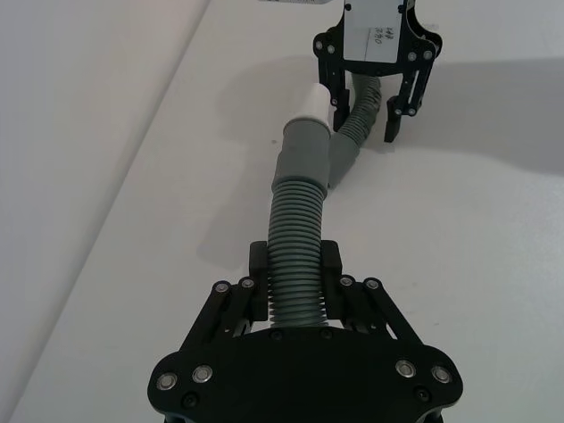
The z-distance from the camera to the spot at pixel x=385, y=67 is 10.0 in.
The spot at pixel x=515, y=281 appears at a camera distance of 9.6 in.
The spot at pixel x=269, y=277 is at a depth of 6.3 in.
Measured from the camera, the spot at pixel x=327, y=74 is 11.1 in away.
